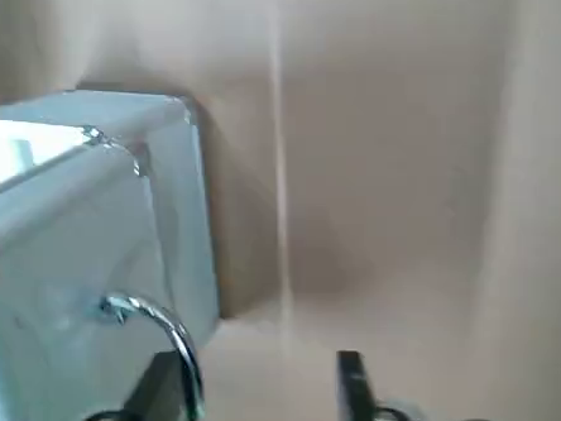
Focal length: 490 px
For my depth test, please say which of the spot at pixel x=139, y=153 and the box at x=72, y=235 is the farther object.

The spot at pixel x=139, y=153

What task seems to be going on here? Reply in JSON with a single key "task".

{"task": "possibly picking an item out of a cardboard box or placing one into it"}

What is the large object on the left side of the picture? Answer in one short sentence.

It is a pale, box-shaped object with a shiny surface that looks like plastic.

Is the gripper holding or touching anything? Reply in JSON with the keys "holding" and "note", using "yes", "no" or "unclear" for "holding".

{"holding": "unclear", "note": "Nothing is visible between the dark fingers at the bottom, but a curved metal piece by the left finger is next to the pale object and may be touching it."}

